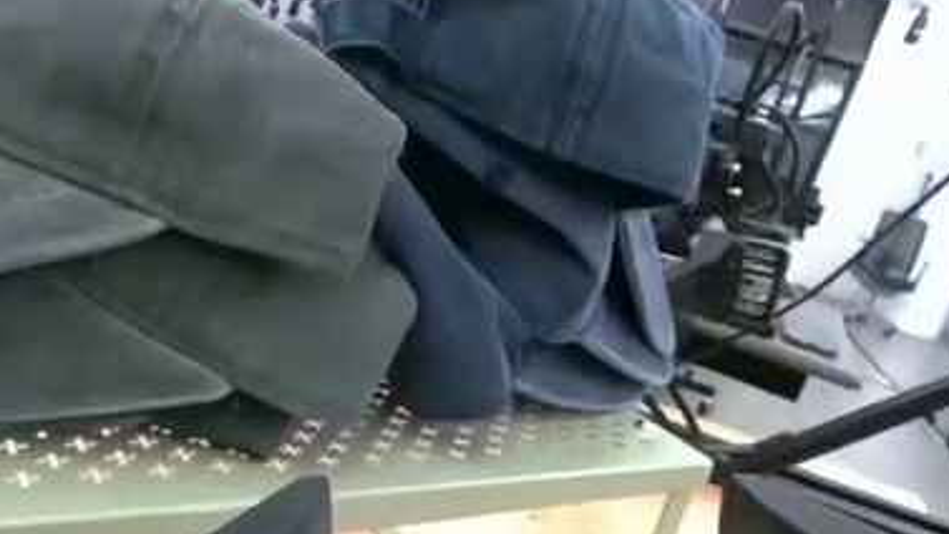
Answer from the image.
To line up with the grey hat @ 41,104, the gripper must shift left.
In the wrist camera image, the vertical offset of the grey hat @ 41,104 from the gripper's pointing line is 1.9 inches up.
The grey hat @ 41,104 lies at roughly 7.2 inches from the camera.
